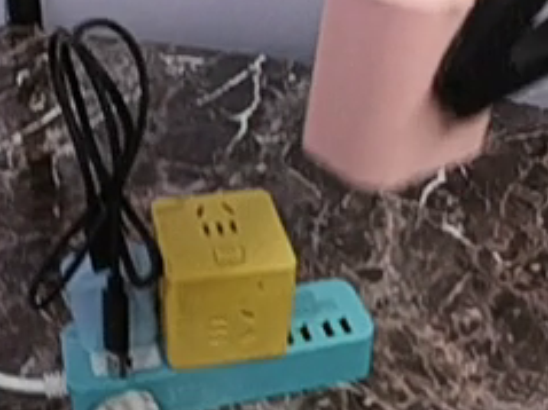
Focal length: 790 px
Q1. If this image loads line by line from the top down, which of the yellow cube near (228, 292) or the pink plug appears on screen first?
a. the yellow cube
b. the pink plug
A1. b

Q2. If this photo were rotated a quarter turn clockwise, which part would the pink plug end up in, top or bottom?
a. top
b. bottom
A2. b

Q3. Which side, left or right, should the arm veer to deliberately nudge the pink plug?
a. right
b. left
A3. a

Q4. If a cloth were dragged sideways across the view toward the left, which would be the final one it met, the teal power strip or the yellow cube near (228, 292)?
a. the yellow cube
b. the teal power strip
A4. a

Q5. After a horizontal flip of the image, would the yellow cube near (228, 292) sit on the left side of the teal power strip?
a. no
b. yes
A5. a

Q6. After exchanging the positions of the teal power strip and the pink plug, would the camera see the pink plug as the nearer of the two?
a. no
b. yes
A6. a

